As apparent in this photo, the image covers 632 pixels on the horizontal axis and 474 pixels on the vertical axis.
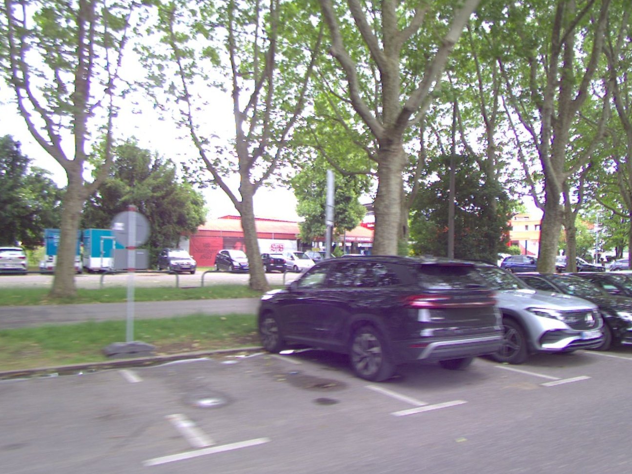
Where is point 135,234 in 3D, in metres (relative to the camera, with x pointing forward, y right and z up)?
(8.25, -3.13, 0.04)

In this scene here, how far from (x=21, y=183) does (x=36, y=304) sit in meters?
21.3

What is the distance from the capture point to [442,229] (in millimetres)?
26471

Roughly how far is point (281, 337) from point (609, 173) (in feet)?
136

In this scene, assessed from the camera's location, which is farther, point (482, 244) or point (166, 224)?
point (166, 224)

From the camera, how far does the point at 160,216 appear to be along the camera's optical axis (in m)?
36.5

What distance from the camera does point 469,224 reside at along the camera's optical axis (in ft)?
81.9

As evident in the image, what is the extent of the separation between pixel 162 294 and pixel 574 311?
12341 mm

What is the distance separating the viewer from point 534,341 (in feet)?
24.1

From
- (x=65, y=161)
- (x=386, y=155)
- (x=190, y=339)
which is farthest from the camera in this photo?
(x=65, y=161)

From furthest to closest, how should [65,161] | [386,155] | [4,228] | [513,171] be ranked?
[513,171] > [4,228] > [65,161] > [386,155]

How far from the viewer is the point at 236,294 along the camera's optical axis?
17.0 metres

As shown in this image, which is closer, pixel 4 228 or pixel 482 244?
pixel 482 244

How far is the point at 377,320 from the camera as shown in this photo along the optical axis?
20.5 ft

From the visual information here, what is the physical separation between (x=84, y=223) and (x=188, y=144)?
17244mm

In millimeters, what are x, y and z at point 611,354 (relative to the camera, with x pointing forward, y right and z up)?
(8187, 4940, -1889)

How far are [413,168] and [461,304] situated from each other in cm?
2129

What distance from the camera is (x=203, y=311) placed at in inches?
468

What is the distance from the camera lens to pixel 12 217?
97.5 feet

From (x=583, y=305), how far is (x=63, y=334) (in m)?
9.10

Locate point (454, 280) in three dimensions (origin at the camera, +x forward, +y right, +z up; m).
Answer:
(6.12, 1.74, -0.53)

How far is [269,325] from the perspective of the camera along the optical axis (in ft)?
28.6

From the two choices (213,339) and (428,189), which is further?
(428,189)
